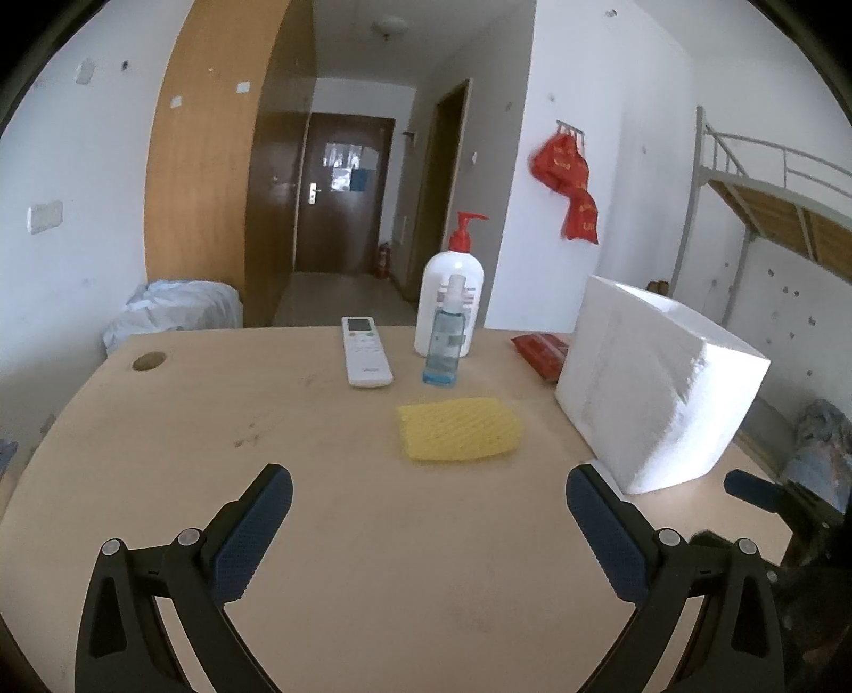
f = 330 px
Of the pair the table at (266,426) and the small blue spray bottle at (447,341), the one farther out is the small blue spray bottle.
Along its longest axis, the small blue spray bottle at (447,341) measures 5.1in.
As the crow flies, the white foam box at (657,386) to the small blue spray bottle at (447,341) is 8.9in.
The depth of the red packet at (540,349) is 18.1in.
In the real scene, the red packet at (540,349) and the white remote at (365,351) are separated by 9.8in, point to point.
